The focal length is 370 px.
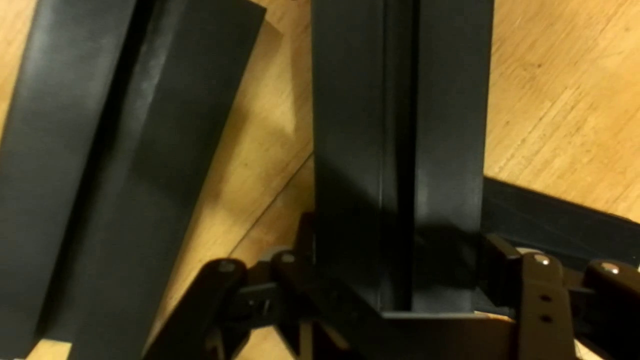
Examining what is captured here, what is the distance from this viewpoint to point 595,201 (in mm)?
196

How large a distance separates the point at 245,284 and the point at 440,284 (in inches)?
2.97

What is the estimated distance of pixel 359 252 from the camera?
136 millimetres

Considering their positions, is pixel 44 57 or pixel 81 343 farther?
pixel 81 343

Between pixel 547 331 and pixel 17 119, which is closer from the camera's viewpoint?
pixel 547 331

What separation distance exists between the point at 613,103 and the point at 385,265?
14.4cm

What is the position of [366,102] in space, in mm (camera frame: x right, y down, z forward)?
(15, -27, 126)

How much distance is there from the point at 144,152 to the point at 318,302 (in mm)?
83

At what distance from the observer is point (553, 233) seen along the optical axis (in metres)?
0.177

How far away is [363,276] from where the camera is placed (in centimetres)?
13.7

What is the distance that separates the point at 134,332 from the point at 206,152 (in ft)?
0.263

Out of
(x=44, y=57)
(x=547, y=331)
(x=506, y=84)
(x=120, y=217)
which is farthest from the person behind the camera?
(x=506, y=84)

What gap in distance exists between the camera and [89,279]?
0.140 meters

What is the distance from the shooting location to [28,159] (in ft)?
0.390

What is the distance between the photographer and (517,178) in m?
0.181

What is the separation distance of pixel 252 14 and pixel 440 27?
0.063m

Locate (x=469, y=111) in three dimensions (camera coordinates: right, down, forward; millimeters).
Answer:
(52, -25, 130)

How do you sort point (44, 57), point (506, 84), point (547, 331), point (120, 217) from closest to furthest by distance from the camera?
point (547, 331) → point (44, 57) → point (120, 217) → point (506, 84)

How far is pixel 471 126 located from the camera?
0.131m

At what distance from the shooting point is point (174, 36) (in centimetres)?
12.1

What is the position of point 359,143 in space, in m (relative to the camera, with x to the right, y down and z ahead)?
(0.013, -0.014, 0.128)

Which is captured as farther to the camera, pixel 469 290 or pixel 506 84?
pixel 506 84

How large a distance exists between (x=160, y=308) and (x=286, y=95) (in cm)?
10.5
